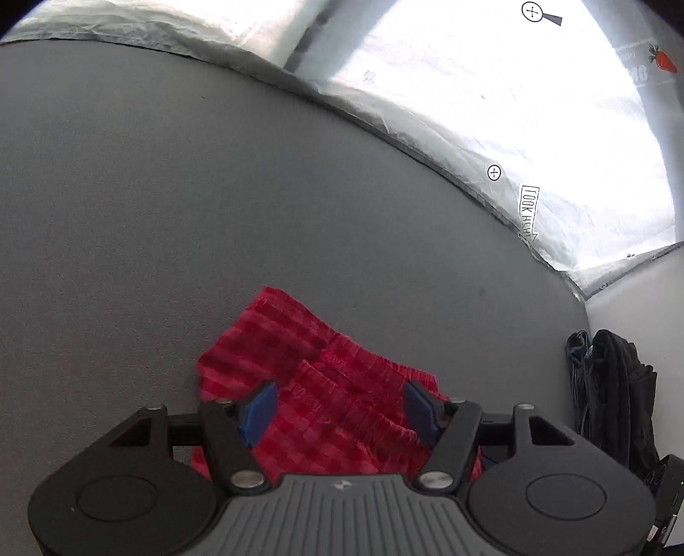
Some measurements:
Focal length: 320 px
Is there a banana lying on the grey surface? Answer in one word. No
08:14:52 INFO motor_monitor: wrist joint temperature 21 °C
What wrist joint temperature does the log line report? The log reports a wrist joint temperature of 21 °C.
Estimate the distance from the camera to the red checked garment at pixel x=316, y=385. About 190 mm
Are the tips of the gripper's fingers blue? Yes, they're blue
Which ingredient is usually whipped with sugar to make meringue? Egg whites
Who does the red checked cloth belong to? Can't tell from the photo
